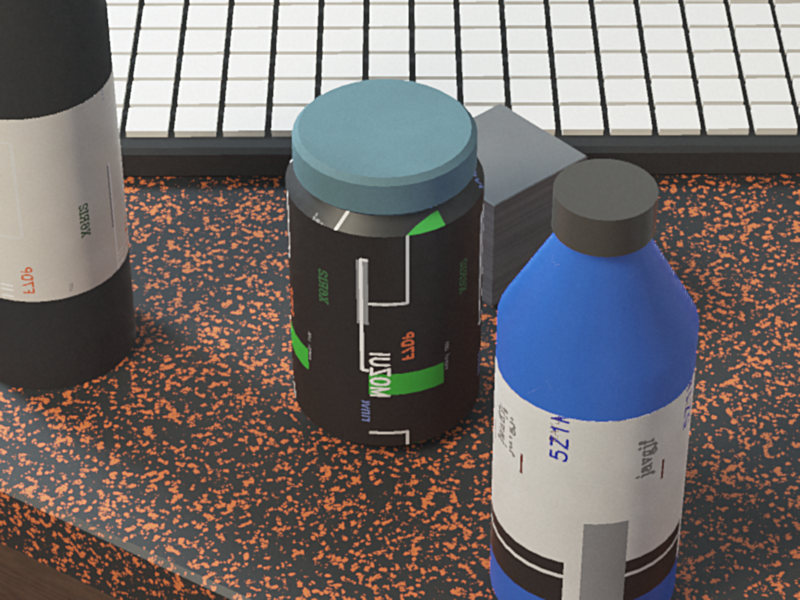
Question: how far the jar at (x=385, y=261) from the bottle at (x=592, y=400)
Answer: I'd say 10.5 centimetres.

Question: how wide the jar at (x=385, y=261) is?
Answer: Just about 6.4 centimetres.

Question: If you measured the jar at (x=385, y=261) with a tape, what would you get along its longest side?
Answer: Looks like 12.4 centimetres.

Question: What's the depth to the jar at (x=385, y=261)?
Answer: Close to 79.1 centimetres.

